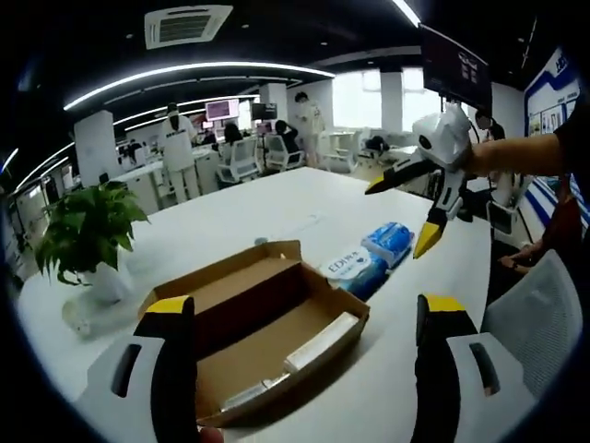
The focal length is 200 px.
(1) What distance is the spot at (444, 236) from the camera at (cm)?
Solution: 51.5 centimetres
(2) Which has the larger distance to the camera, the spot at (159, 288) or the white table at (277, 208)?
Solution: The white table at (277, 208)
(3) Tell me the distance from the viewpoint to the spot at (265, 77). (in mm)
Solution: 4921 millimetres
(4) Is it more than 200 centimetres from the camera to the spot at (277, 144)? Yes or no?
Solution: Yes
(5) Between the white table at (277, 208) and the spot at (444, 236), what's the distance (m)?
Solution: 0.624 metres
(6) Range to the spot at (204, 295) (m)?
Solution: 0.322 metres
